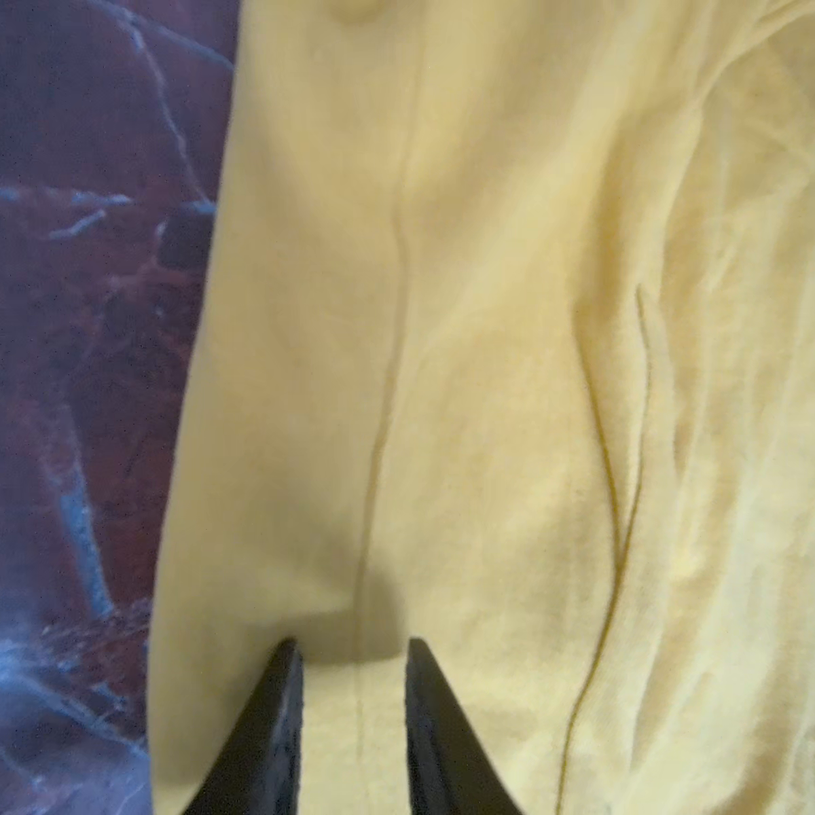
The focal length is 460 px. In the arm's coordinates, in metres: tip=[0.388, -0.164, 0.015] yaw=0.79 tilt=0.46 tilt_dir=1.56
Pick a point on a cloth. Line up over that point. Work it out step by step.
Cloth: pixel (547, 354)
Going straight down, the gripper lands at: (341, 661)
Error right in the picture ≈ 0.048 m
Error up in the picture ≈ 0.060 m
Picture right, in the arm's axes = (cos(yaw), sin(yaw)) = (cos(0.79), sin(0.79)) = (0.704, 0.710)
Picture up, in the arm's axes = (-sin(yaw), cos(yaw)) = (-0.710, 0.704)
Move = error right × picture right + error up × picture up = 0.048 × (0.704, 0.710) + 0.060 × (-0.710, 0.704) = (-0.009, 0.076) m
Target = tip + move = (0.388, -0.164) + (-0.009, 0.076) = (0.379, -0.088) m
Distance to move = √((-0.009)² + 0.076²) = 0.077 m
Already lined up (within 0.02 m)? 0.077 ≥ 0.02, so no
